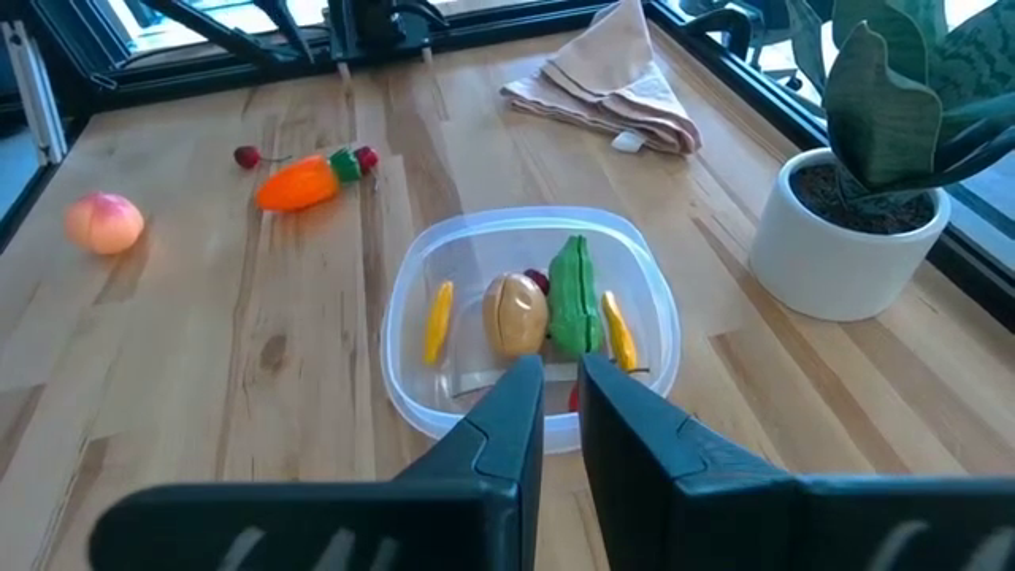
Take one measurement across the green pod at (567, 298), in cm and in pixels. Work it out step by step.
Real size ≈ 3.1 cm
Edges: (548, 302), (595, 294)
Size in the image = √((595 - 548)² + (302 - 294)²) = 48 px
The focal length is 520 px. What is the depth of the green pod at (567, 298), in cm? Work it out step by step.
Depth = focal length · real size / size in the image = 520 · 3.1 / 48 = 33.6 cm
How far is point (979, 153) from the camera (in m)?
0.26
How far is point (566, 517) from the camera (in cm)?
27.9
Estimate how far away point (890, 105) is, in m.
0.24
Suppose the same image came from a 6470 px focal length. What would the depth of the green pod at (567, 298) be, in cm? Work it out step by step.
Depth = focal length · real size / size in the image = 6470 · 3.1 / 48 = 417.9 cm
